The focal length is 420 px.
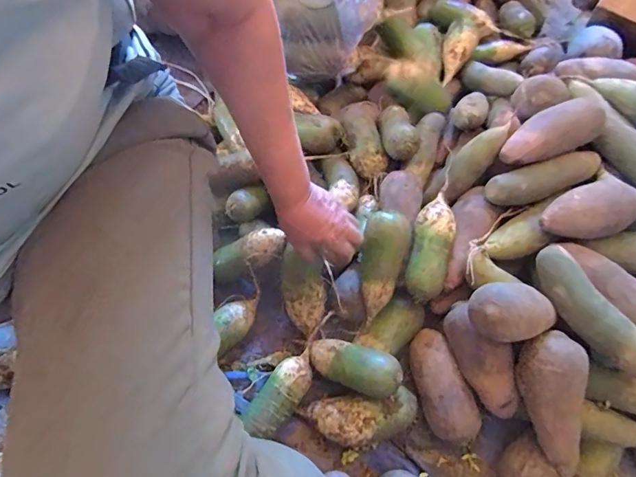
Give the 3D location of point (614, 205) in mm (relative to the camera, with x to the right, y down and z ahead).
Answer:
(377, -41, 546)

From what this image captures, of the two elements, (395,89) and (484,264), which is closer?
(484,264)

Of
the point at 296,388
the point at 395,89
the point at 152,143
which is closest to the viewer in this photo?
the point at 152,143

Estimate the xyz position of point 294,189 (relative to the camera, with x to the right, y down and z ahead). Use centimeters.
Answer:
(-2.5, -5.3, 45.3)

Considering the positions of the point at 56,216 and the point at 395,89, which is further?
the point at 395,89

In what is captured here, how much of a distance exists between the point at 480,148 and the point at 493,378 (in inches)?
13.13

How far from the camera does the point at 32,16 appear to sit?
0.164 m

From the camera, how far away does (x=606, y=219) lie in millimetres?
549

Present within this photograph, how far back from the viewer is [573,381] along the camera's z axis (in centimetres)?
50.1

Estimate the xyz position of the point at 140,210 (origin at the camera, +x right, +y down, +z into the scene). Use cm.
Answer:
(-12.4, -1.9, 29.0)

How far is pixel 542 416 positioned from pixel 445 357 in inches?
5.08

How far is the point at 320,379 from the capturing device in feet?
1.976

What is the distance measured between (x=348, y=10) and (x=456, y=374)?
22.83 inches

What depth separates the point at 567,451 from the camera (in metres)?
0.505

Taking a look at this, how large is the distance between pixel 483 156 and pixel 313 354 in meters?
0.392

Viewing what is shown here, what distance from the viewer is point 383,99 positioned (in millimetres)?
827

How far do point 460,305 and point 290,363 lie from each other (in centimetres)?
24.8

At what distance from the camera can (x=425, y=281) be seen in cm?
57.9

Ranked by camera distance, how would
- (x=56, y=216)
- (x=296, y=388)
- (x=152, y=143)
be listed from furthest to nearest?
1. (x=296, y=388)
2. (x=152, y=143)
3. (x=56, y=216)

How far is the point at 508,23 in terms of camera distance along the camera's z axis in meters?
0.910

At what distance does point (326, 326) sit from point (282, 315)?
0.248ft

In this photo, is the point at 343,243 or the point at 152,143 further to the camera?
the point at 343,243

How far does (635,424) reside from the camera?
0.550 metres
